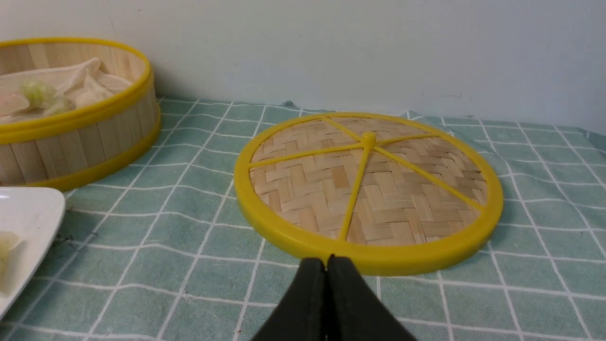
Question: Locate a woven lid with one point.
Answer: (369, 189)

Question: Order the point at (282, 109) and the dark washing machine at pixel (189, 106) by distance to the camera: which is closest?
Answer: not in frame

